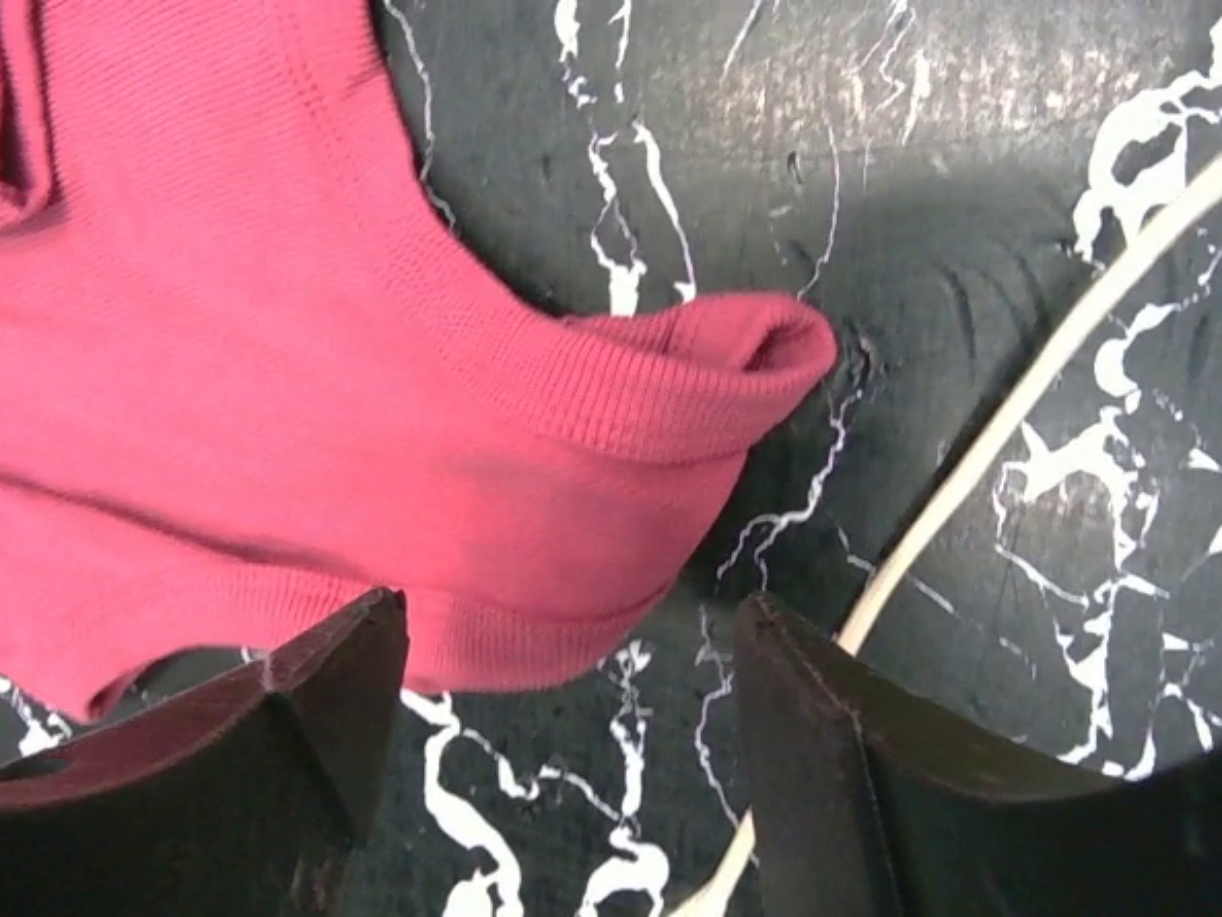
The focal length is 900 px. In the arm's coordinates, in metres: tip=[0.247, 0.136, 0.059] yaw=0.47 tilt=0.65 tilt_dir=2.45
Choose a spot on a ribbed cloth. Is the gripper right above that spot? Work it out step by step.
Ribbed cloth: pixel (174, 402)
Spot straight below the gripper: (615, 547)
Error right in the image ≈ -0.109 m
Error up in the image ≈ 0.024 m
Image right, in the arm's axes = (cos(yaw), sin(yaw)) = (cos(0.47), sin(0.47)) = (0.892, 0.453)
Image up, in the arm's axes = (-sin(yaw), cos(yaw)) = (-0.453, 0.892)
Move = error right × image right + error up × image up = -0.109 × (0.892, 0.453) + 0.024 × (-0.453, 0.892) = (-0.108, -0.028) m
Goal = tip + move = (0.247, 0.136) + (-0.108, -0.028) = (0.139, 0.108) m
Distance to move = √((-0.108)² + (-0.028)²) = 0.112 m
Lined up (within 0.02 m)? 0.112 ≥ 0.02, so no
